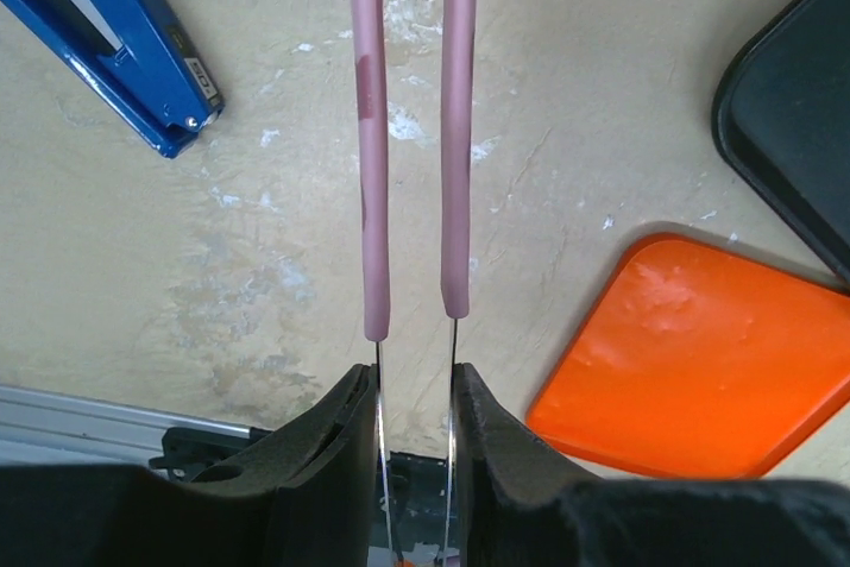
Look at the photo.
Distance check: which is closer to the gripper's fingertips, the orange lid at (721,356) or the blue stapler?

blue stapler

Work out the camera-relative left/right, up/down and forward/back move that takes the orange lid at (721,356) to the spot where the black tray at (826,106) is. In cm, please. No need to be exact.

right: 1, up: 13, back: 9

